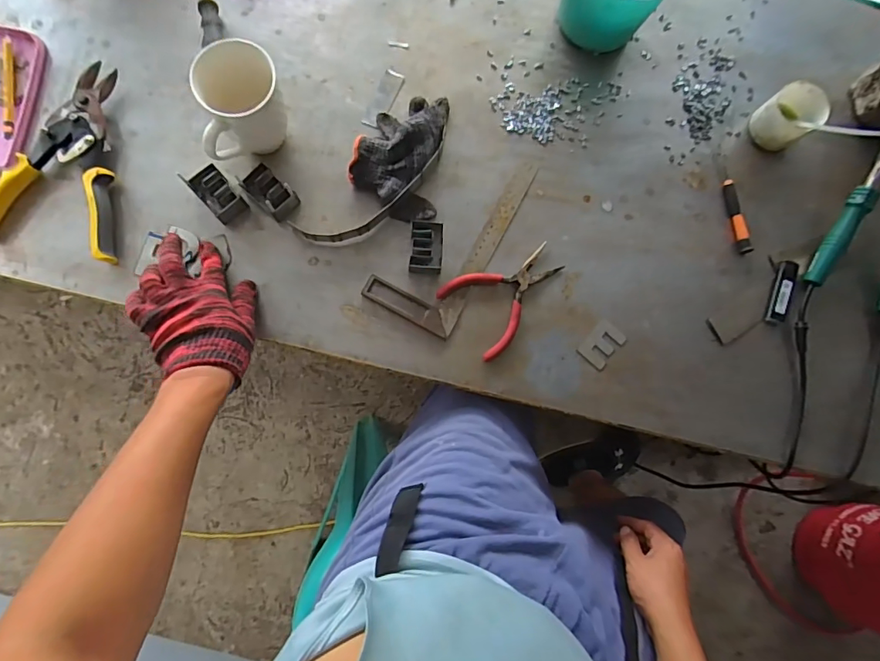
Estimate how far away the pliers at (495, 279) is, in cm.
56.7
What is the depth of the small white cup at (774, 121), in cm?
60.2
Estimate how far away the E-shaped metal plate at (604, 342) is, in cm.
57.7
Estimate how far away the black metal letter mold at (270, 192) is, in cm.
55.1
